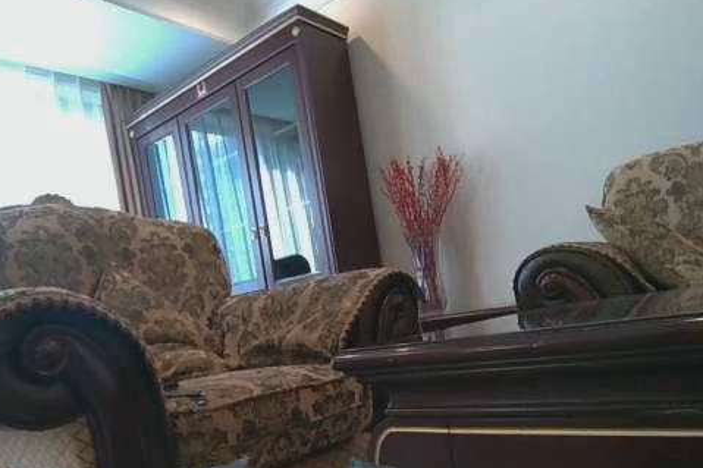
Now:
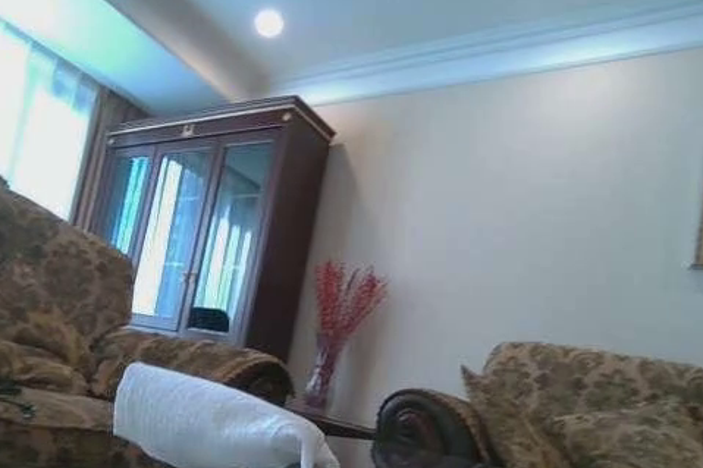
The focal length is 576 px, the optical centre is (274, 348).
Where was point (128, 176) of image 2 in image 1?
[159, 162]
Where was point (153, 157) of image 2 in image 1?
[178, 131]
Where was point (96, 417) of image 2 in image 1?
[259, 382]
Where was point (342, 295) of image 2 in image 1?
[418, 189]
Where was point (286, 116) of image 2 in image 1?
[295, 30]
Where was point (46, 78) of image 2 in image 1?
[50, 97]
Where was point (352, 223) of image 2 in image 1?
[400, 113]
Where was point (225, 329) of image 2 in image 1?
[308, 270]
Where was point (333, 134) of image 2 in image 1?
[347, 30]
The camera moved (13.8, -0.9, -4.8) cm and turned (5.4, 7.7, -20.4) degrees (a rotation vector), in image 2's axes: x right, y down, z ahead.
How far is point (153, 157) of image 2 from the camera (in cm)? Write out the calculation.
Same point in image 1: (178, 131)
Lens distortion: small
Without the rotation = (178, 131) rotated by (-5.4, -7.7, 20.4) degrees = (175, 153)
Shift in x = 175 - 153 = 22 px
Pixels from centre = 175 - 274 = -99 px
Depth = (focal length × move right - pixels from centre × move ahead) / shift = (576 × 13.8 - (-99) × (-4.8)) / 22 = (7948.8 - 475.2) / 22 = 7473.6 / 22 = 339.7 cm
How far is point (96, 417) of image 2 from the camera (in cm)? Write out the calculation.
Same point in image 1: (259, 382)
Lens distortion: small
Without the rotation = (259, 382) rotated by (-5.4, -7.7, 20.4) degrees = (161, 415)
Shift in x = 161 - 96 = 65 px
Pixels from centre = 161 - 274 = -113 px
Depth = (focal length × move right - pixels from centre × move ahead) / shift = (576 × 13.8 - (-113) × (-4.8)) / 65 = (7948.8 - 542.4) / 65 = 7406.4 / 65 = 113.9 cm
